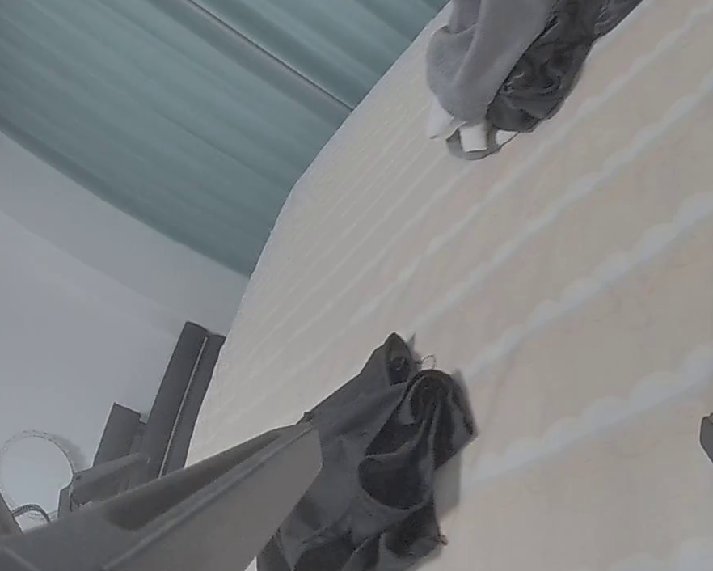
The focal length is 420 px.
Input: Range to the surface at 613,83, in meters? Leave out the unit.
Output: 0.261
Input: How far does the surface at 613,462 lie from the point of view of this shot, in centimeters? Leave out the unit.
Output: 16.5
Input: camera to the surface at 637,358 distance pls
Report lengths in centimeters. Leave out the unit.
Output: 17.2
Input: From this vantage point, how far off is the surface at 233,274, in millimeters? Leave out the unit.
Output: 3030
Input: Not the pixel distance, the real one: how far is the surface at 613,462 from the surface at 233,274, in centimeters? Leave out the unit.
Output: 303.0
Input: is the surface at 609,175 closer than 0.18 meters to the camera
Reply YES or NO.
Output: NO.
